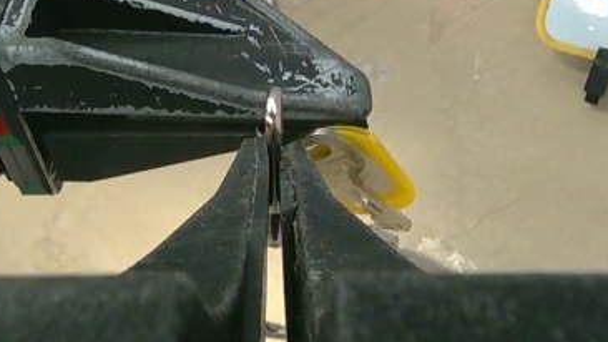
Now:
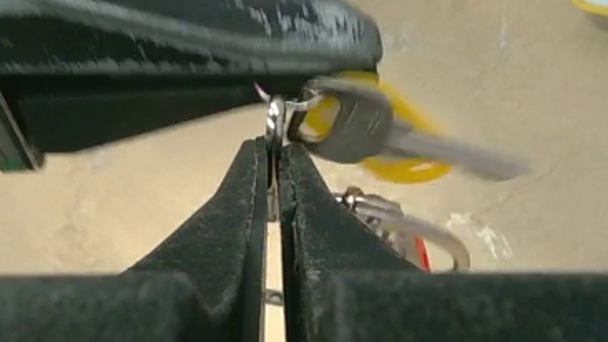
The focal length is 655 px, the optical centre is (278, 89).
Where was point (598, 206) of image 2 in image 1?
[561, 235]
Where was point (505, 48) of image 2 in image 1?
[478, 81]
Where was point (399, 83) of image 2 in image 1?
[376, 111]
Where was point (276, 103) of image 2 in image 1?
moved
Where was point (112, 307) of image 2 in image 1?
on the gripper
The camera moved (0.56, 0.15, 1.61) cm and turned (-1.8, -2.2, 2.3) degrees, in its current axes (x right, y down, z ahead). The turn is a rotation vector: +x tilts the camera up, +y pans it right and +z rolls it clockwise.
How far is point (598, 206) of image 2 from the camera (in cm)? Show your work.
In image 1: (561, 235)
Lens distortion: small
Without the rotation = (561, 235) rotated by (1.8, 2.2, -2.3) degrees = (595, 204)
Disparity in x = 595 - 598 = -3 px, too small to triangulate
Depth by eye ≈ 39.5 cm
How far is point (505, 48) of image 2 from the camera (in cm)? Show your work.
In image 1: (478, 81)
Lens distortion: small
Without the rotation = (478, 81) rotated by (1.8, 2.2, -2.3) degrees = (505, 52)
Disparity in y = 52 - 48 = 4 px, too small to triangulate
Depth by eye ≈ 47.2 cm
